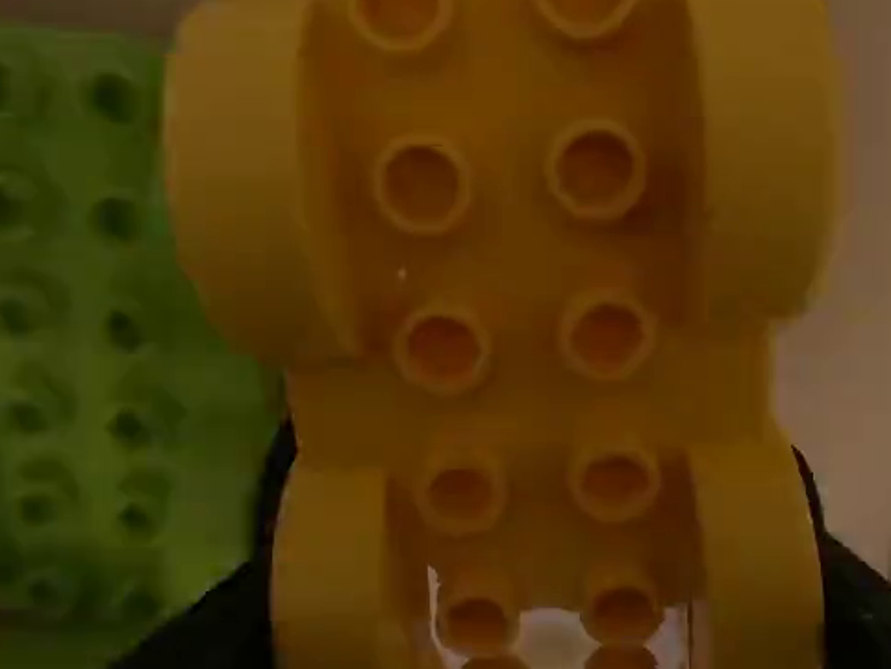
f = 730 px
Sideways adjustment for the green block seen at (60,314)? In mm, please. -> 67 millimetres to the left.
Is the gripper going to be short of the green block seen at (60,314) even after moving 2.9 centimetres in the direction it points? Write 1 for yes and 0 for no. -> 0
